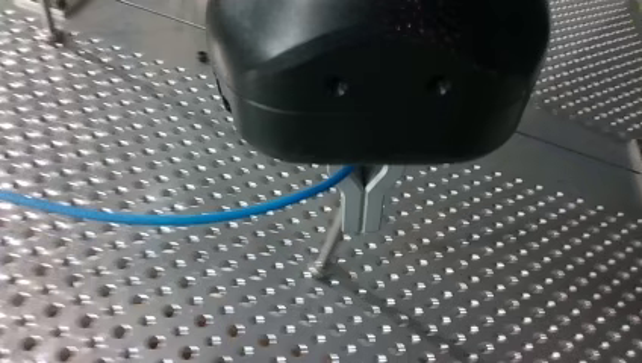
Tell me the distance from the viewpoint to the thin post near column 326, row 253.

11.8 in

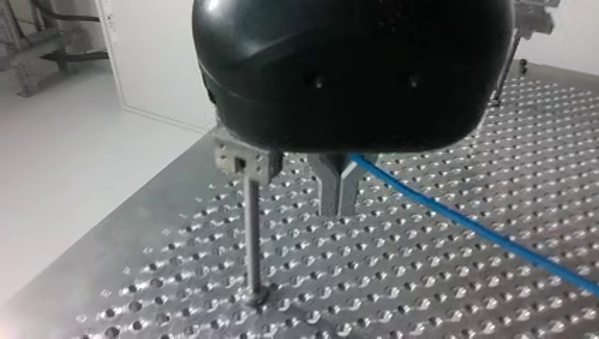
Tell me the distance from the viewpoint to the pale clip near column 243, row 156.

7.9 in

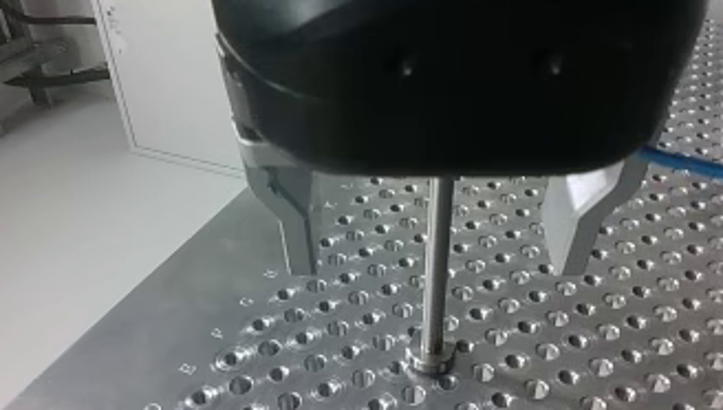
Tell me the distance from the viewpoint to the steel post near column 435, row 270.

8.9 in

